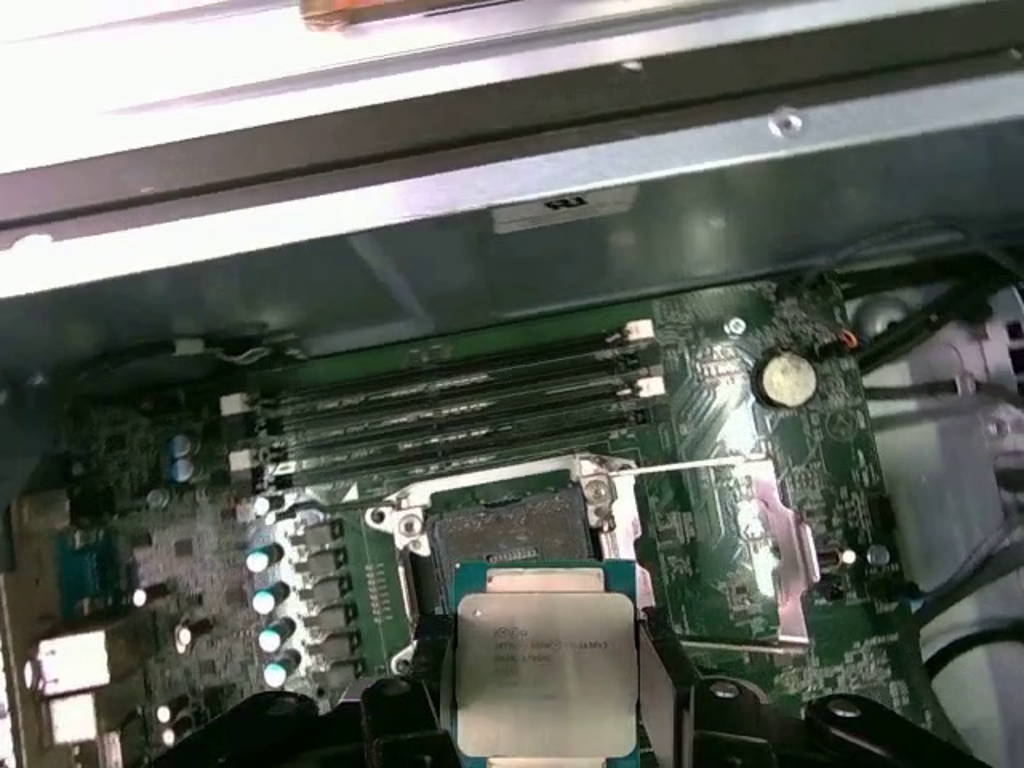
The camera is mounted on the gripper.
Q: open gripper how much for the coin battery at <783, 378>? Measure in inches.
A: ~0.9 inches.
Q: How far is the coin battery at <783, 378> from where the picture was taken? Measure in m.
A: ~0.235 metres.
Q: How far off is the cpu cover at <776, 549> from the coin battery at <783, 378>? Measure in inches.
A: ~2.5 inches.
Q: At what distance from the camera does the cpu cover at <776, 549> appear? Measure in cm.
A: ~23.7 centimetres.
